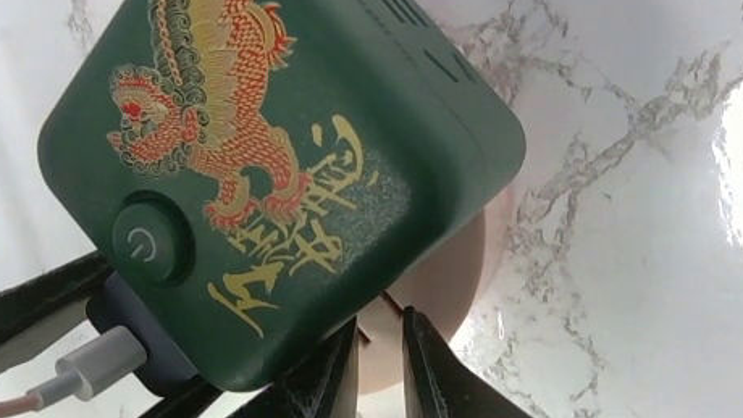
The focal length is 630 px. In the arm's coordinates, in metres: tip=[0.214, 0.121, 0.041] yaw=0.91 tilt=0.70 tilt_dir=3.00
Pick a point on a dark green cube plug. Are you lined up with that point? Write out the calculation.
Dark green cube plug: pixel (270, 133)
Spot straight below the gripper: (428, 280)
Error right in the picture ≈ 0.008 m (as if seen from straight overhead; perspective puts the point's pixel left of the landing spot)
Error up in the picture ≈ 0.052 m
Picture right, in the arm's axes = (cos(yaw), sin(yaw)) = (cos(0.91), sin(0.91)) = (0.614, 0.790)
Picture up, in the arm's axes = (-sin(yaw), cos(yaw)) = (-0.790, 0.614)
Move = error right × picture right + error up × picture up = 0.008 × (0.614, 0.790) + 0.052 × (-0.790, 0.614) = (-0.036, 0.038) m
Target = tip + move = (0.214, 0.121) + (-0.036, 0.038) = (0.178, 0.159) m
Distance to move = √((-0.036)² + 0.038²) = 0.052 m
Lined up (within 0.02 m)? 0.052 ≥ 0.02, so no
